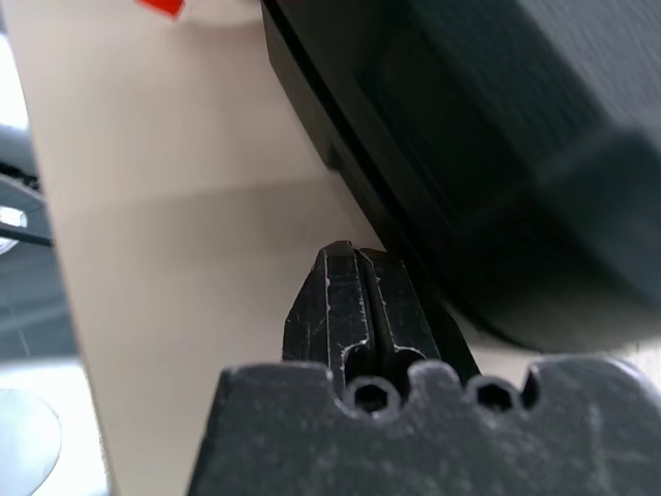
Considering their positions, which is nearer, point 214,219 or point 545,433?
point 545,433

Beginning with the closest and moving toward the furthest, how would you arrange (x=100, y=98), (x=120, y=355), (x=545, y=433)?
(x=545, y=433), (x=120, y=355), (x=100, y=98)

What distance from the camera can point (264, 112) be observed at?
0.117 meters

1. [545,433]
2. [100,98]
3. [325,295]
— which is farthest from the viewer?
[100,98]

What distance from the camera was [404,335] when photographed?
0.061 meters

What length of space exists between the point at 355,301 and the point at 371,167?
29 mm

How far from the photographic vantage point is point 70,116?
11.0 centimetres

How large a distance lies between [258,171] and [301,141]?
1.5 centimetres

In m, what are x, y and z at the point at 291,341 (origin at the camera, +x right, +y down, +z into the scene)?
(-0.005, 0.015, 0.065)

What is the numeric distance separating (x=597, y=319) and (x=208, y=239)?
82mm

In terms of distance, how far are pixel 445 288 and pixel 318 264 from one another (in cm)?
2.8

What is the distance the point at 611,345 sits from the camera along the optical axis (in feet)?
0.230

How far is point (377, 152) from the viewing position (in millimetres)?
71

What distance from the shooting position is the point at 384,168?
0.233 feet

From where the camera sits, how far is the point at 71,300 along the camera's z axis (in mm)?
93

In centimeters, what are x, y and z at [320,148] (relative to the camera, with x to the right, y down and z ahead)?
(-0.1, -2.6, 11.0)

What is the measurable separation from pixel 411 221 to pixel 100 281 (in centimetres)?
7.3

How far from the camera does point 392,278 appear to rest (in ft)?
0.237

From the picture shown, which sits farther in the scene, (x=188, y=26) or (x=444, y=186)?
(x=188, y=26)

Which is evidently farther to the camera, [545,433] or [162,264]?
[162,264]

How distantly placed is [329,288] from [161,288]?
4.8 centimetres

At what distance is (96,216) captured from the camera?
101 millimetres

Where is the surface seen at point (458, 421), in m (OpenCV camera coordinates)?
(0.015, 0.020, 0.046)
